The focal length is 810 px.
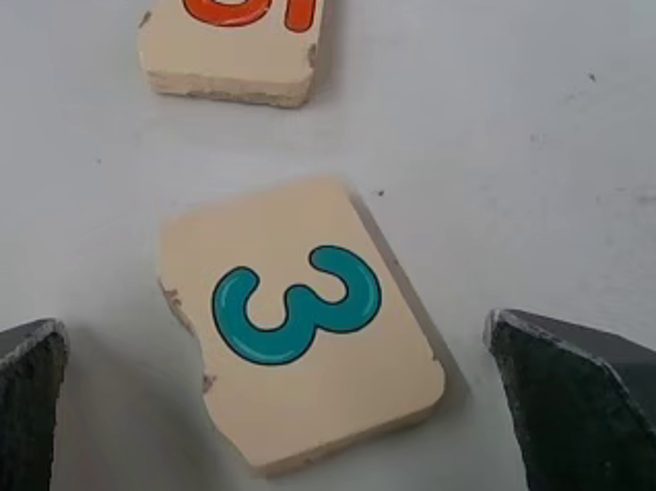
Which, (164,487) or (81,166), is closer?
(164,487)

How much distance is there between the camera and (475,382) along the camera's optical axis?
104 millimetres

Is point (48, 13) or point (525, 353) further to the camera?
point (48, 13)

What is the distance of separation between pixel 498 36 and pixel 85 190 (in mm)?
70

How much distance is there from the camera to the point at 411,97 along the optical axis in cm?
12.9

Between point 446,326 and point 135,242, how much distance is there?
43 millimetres

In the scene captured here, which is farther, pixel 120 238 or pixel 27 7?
pixel 27 7

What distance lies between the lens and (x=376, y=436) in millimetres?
99

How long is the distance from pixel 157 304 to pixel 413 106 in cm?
5.1

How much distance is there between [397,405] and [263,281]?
0.077 ft

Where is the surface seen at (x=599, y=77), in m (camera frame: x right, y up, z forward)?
(0.041, 0.026, 0.135)

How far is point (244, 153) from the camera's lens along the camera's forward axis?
0.12 meters

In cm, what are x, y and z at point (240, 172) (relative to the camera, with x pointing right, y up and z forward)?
(-1.3, 1.1, 11.8)

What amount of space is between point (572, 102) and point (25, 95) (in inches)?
3.30

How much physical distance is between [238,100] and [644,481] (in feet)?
0.26

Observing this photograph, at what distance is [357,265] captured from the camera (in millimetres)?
109

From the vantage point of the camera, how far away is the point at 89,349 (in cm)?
10.1

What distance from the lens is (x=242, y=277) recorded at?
10.6 cm

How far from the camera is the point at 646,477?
73 millimetres

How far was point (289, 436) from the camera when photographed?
0.311 feet

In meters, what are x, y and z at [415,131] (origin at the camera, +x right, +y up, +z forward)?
(0.012, 0.017, 0.125)
